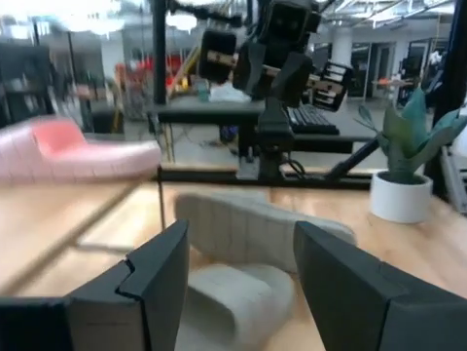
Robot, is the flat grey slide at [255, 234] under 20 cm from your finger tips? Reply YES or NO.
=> NO
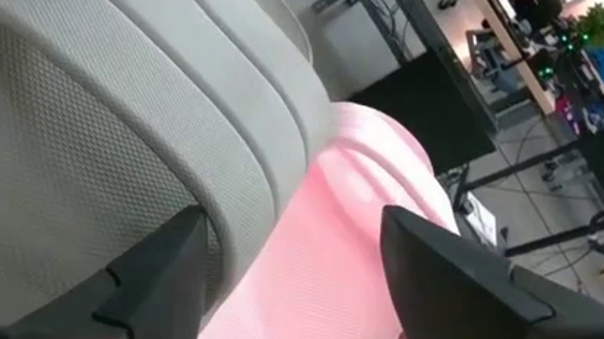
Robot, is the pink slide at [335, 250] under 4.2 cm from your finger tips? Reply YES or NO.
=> NO
